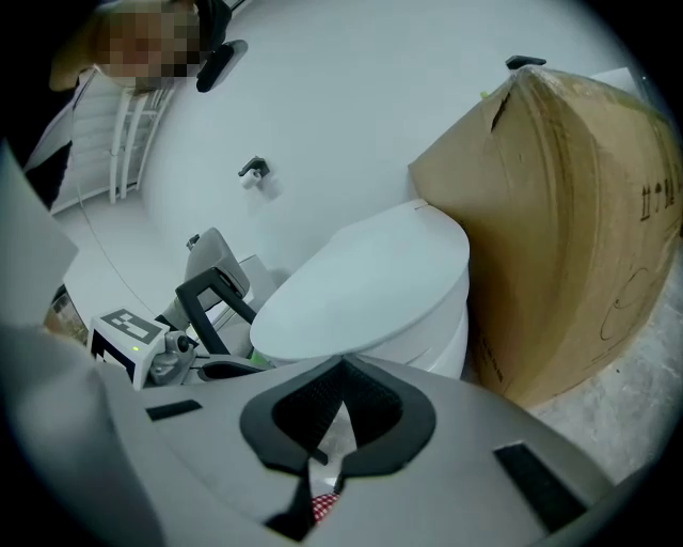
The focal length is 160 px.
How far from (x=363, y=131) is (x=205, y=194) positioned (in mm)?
1325

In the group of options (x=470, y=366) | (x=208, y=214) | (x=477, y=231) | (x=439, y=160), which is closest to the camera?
(x=477, y=231)

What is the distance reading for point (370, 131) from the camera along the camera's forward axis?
2.081 feet

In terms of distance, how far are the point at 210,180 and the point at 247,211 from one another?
1.508 ft

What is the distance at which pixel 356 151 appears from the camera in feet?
2.298

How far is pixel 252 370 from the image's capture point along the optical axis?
14.7cm

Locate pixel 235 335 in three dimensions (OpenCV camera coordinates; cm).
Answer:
(-33.0, 18.8, 42.2)

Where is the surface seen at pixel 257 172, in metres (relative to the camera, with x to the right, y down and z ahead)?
(-0.522, -0.625, 0.818)

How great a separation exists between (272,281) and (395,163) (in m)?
1.065

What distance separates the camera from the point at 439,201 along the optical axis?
0.382 meters

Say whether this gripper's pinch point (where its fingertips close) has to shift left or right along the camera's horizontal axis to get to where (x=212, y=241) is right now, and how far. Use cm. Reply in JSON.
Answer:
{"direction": "left", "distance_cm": 47.0}

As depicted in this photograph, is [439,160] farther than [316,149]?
No

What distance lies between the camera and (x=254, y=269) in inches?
38.70

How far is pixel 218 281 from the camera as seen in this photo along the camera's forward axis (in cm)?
32.7

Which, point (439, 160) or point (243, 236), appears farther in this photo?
point (243, 236)

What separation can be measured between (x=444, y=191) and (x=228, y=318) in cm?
105.8

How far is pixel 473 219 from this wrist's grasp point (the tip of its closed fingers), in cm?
30.2

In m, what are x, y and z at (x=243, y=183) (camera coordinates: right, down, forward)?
(-0.599, -0.553, 0.804)

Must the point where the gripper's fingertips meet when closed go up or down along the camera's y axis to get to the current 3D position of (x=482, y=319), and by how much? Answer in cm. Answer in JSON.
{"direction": "down", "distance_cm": 5.0}

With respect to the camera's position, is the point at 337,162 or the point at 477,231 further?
the point at 337,162

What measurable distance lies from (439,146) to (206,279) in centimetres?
57.5

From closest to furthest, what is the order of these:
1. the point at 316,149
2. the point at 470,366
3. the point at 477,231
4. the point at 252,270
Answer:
the point at 477,231 → the point at 470,366 → the point at 316,149 → the point at 252,270

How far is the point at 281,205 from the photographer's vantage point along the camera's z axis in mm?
951

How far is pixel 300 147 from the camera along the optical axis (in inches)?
29.27

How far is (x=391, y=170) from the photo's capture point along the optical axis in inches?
28.01

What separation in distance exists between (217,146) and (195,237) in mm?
921

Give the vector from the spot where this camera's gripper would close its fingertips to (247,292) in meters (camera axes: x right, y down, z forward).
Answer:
(-0.259, -0.004, 0.299)
